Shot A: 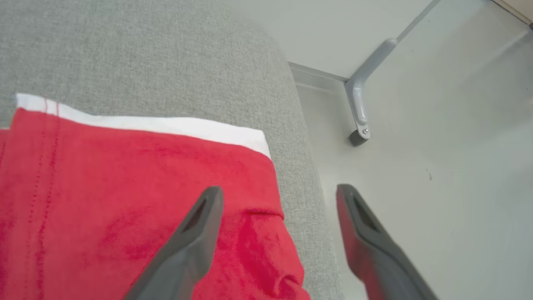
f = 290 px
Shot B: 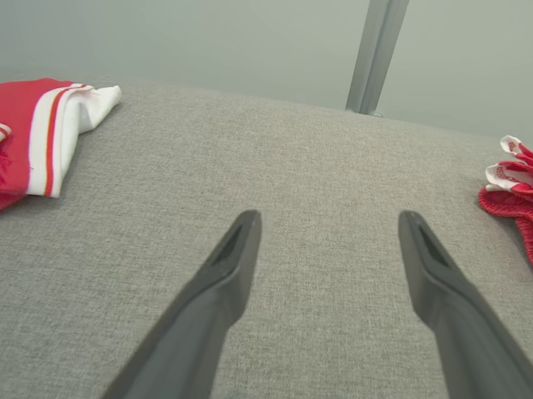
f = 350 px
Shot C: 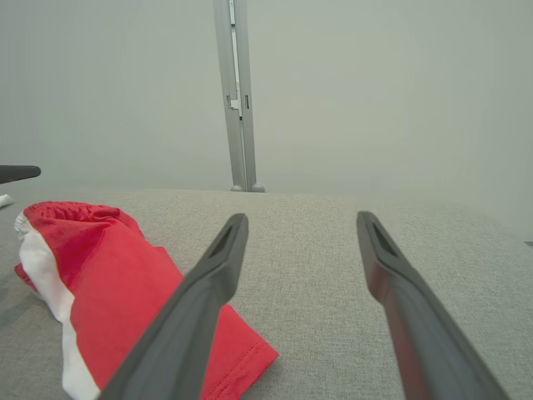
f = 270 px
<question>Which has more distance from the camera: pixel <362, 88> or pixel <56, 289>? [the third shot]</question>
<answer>pixel <362, 88></answer>
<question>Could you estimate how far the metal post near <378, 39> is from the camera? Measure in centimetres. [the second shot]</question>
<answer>about 64.9 cm</answer>
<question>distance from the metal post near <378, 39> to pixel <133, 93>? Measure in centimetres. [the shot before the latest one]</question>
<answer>about 49.0 cm</answer>
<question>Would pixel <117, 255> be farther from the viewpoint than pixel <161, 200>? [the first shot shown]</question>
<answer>no</answer>
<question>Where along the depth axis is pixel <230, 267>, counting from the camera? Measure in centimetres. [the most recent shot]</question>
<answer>about 8.6 cm</answer>
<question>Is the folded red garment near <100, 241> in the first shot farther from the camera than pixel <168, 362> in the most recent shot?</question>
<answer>yes</answer>
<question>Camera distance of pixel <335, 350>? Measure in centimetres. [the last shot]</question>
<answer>about 22.9 cm</answer>
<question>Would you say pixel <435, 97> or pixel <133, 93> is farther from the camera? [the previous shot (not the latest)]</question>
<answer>pixel <435, 97></answer>
